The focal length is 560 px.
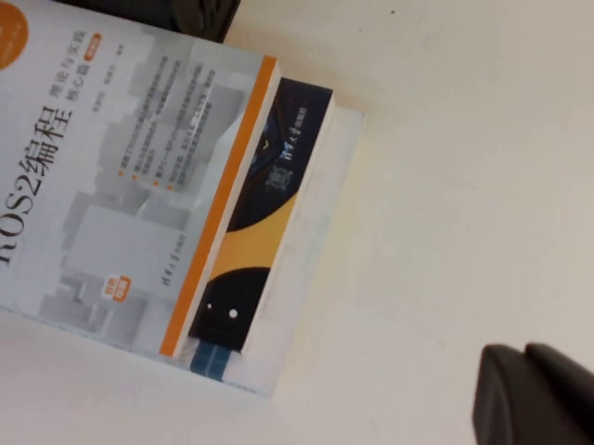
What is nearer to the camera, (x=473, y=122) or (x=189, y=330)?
(x=189, y=330)

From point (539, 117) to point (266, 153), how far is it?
19.2 centimetres

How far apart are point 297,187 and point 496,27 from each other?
0.197 meters

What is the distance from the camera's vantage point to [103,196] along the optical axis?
32.9 cm

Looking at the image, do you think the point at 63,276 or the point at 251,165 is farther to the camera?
the point at 251,165

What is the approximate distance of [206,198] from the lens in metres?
0.326

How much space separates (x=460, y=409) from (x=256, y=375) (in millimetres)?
128

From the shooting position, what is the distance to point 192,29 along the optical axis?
0.361 m

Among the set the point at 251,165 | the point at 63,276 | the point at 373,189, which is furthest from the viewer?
the point at 373,189

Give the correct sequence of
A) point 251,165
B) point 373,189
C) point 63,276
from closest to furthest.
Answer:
1. point 63,276
2. point 251,165
3. point 373,189

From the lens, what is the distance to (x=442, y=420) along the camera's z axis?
348 mm

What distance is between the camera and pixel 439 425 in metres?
0.348

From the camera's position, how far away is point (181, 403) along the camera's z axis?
1.176 feet

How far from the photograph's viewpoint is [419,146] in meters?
0.390

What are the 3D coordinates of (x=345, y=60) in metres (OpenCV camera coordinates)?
(0.037, -0.126, 0.408)

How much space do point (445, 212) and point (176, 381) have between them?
0.208 m

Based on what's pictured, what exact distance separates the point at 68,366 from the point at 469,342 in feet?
0.844

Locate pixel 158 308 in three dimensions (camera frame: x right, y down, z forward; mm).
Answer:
(-77, 42, 318)

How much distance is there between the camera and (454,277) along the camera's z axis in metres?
0.369

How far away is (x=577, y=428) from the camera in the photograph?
84 millimetres

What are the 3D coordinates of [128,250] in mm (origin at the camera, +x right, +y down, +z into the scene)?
(-95, 9, 324)

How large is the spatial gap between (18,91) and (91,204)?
0.285 ft

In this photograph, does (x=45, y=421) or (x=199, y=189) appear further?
(x=45, y=421)
